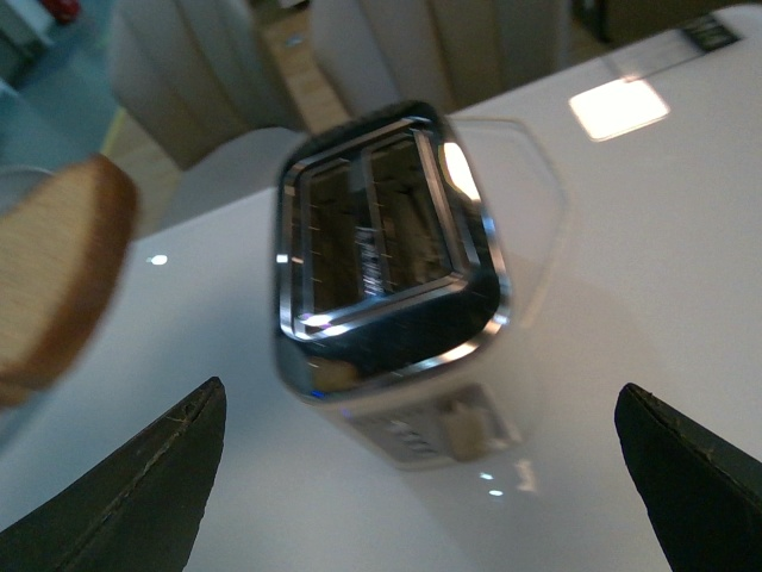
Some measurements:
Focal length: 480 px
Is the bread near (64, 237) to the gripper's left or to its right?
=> left
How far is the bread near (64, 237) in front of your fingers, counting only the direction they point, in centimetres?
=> ~10.8cm
